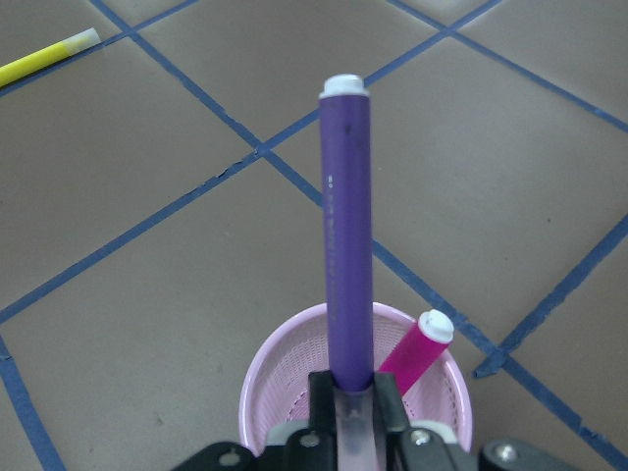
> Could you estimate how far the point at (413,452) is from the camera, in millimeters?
Close to 108 mm.
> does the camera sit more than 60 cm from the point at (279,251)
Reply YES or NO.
NO
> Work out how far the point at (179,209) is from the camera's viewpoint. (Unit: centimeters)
The point at (179,209) sits about 35.7 cm away.
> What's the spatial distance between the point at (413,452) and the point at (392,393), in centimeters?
The distance is about 3.3 cm.
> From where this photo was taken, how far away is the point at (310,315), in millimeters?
Roughly 199 mm.
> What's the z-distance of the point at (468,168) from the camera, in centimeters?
36.4 cm.
